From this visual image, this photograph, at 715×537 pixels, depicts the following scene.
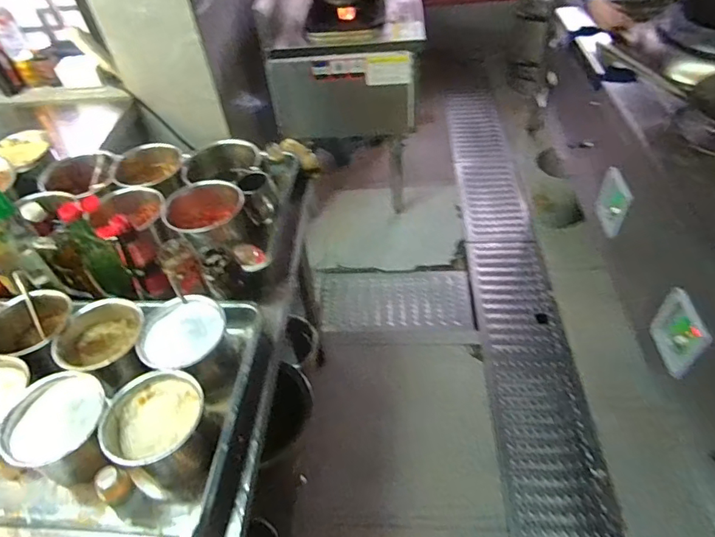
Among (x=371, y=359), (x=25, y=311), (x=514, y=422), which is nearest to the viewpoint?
(x=25, y=311)

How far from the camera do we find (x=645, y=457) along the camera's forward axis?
4.229ft

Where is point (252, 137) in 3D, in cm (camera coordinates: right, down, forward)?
(-38.1, -47.3, 174.6)

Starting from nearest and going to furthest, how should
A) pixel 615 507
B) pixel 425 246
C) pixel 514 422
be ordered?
1. pixel 615 507
2. pixel 514 422
3. pixel 425 246

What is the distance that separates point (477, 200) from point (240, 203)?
137.9cm

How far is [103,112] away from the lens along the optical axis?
1536 millimetres

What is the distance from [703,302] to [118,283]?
1089 mm

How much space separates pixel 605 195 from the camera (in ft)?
4.30

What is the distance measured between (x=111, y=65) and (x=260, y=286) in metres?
0.98

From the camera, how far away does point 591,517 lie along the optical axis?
1.26 m

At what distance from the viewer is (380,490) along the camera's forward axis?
1336 mm

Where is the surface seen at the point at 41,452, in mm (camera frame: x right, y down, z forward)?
(-412, 239, 620)

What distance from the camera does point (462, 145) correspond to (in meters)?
2.30

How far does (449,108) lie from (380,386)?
1528 mm

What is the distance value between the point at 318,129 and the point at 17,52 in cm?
94.6

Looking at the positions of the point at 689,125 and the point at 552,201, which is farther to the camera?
the point at 552,201

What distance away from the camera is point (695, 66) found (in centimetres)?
128.5

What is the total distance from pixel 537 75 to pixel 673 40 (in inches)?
39.78

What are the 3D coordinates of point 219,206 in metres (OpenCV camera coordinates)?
(-0.285, -0.128, 0.998)

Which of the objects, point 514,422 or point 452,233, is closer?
point 514,422

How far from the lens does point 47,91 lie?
1486mm

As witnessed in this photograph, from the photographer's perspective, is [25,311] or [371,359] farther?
[371,359]

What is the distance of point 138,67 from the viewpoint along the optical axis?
1.39 m
